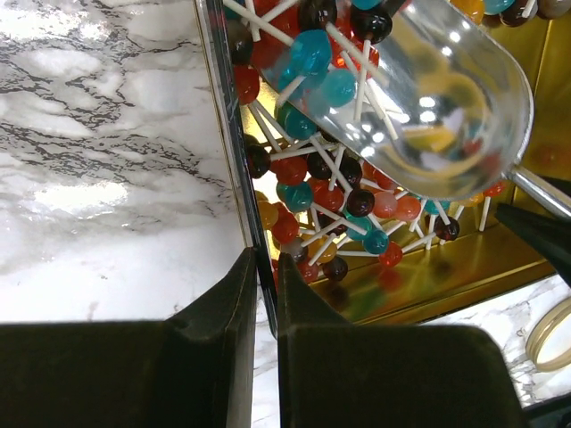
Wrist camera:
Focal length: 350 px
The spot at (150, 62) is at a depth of 13 cm.
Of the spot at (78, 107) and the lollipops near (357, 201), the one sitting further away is the lollipops near (357, 201).
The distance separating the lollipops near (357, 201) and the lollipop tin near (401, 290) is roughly 6 cm.
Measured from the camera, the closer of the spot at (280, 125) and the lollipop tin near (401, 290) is the spot at (280, 125).
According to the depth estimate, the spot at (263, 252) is 13 cm from the camera.
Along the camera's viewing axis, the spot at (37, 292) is 16 cm out.
